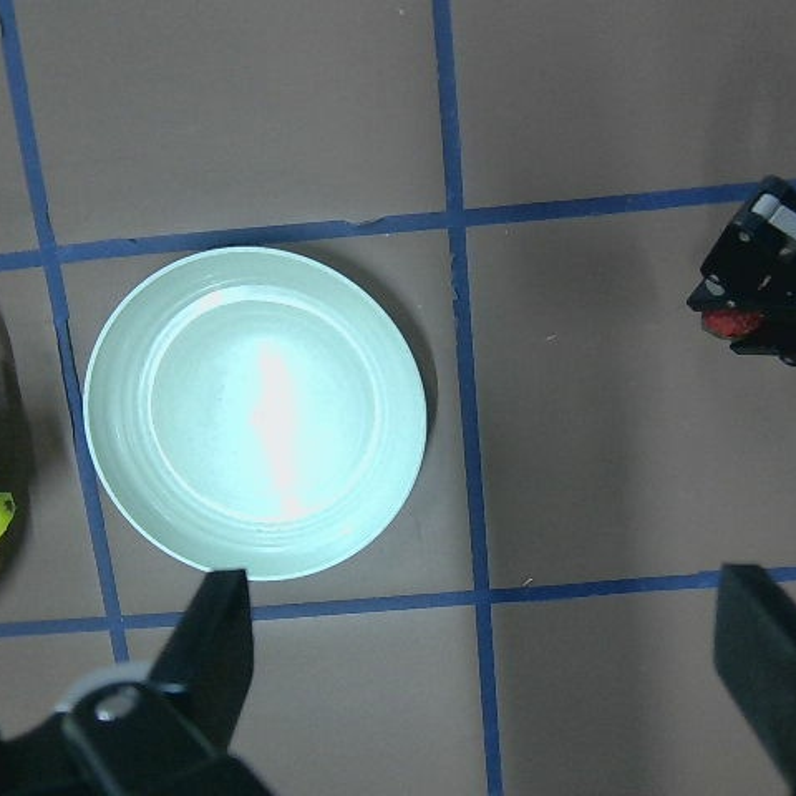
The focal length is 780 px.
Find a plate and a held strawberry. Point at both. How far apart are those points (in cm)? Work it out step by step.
Plate: pixel (257, 549), depth ~ 47.6 cm
Held strawberry: pixel (735, 322), depth ~ 36.2 cm
Difference across the image ~ 27.9 cm
Depth difference = 47.6 - 36.2 = 11.4 cm
Distance = sqrt(difference across the image**2 + depth difference**2) = sqrt(27.9**2 + 11.4**2) = 30.1 cm
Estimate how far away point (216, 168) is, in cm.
44.0
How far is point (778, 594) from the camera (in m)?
0.13
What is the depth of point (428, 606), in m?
0.50
